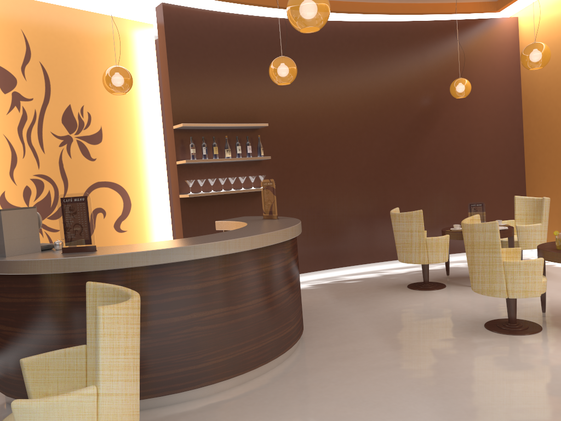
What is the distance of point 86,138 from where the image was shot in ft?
19.9

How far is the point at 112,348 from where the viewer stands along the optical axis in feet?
6.93

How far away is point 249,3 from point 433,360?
16.4ft

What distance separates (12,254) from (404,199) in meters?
5.71

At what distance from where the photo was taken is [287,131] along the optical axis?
7012 millimetres

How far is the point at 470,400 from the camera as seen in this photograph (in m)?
3.11

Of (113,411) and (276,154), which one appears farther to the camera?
(276,154)

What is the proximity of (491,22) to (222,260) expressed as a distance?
6.57m

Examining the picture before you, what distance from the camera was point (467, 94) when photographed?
7063 mm

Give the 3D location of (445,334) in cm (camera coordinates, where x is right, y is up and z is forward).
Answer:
(149, -111, 438)

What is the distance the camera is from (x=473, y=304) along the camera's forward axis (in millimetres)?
5250

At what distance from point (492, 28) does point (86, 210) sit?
7030 millimetres

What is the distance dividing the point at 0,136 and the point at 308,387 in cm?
433

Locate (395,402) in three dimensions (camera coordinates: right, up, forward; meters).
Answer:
(0.75, -1.25, 3.16)

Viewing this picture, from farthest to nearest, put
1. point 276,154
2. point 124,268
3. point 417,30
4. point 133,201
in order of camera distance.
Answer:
point 417,30, point 276,154, point 133,201, point 124,268

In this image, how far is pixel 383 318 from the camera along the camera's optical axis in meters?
4.99

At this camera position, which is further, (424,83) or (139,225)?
(424,83)

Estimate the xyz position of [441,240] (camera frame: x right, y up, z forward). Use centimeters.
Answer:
(193, -36, 585)

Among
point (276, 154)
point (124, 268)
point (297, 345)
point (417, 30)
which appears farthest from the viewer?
point (417, 30)

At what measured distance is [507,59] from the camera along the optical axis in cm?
777

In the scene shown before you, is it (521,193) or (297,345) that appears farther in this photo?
(521,193)

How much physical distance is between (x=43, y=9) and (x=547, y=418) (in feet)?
20.8

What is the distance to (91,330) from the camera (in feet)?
8.68
